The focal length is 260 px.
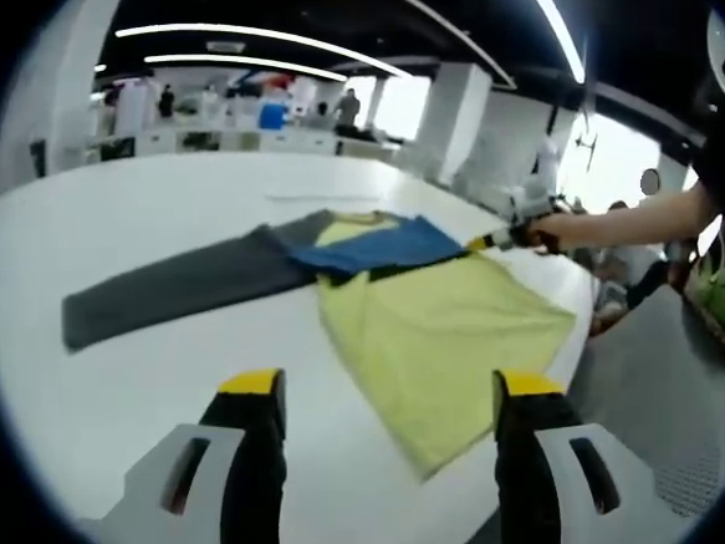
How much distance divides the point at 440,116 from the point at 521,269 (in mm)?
4455

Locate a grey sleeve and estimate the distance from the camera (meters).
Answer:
(178, 286), 0.241 meters

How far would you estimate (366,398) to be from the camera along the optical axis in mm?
190

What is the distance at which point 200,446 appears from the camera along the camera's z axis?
0.179ft

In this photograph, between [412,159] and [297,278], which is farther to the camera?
[412,159]

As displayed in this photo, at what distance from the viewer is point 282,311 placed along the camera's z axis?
0.257 metres

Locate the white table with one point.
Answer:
[141, 206]

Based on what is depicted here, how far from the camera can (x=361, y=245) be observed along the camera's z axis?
1.312 feet

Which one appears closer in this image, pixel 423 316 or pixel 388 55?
pixel 423 316

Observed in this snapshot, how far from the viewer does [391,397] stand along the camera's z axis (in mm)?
194

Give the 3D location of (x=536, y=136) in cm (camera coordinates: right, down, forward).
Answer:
(304.9, -241.6, 349.6)

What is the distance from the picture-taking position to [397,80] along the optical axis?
15.532 feet

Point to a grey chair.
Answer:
[662,392]

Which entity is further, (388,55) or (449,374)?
(388,55)

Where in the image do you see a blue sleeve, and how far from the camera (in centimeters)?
(377, 244), 41.5 centimeters

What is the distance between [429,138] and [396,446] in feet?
15.899

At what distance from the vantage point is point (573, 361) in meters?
0.256

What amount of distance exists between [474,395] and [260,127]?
104.60 inches

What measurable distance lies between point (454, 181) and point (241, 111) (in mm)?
3387

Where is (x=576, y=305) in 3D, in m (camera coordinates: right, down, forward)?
(0.421, 0.072, 0.396)

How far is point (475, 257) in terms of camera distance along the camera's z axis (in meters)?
0.471
